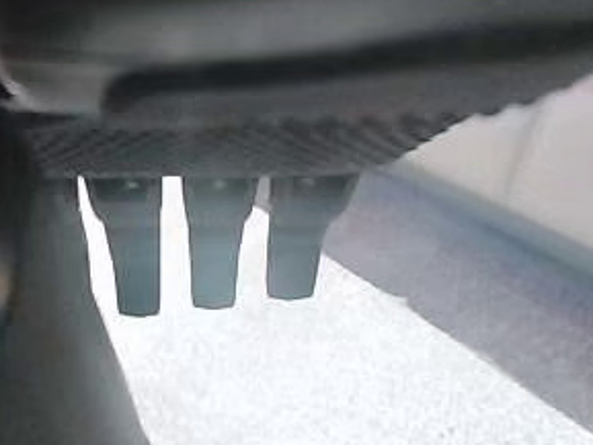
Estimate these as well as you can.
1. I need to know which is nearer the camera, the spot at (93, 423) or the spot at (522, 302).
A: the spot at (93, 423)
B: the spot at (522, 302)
A
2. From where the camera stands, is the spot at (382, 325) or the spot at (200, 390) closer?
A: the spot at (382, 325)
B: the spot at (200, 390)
B
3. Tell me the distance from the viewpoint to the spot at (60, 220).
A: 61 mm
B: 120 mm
A
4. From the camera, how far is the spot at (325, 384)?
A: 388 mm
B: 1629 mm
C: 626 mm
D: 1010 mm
C
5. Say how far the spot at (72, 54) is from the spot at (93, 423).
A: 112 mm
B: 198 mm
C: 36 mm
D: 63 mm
C
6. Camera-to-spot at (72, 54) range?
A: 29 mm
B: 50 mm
B
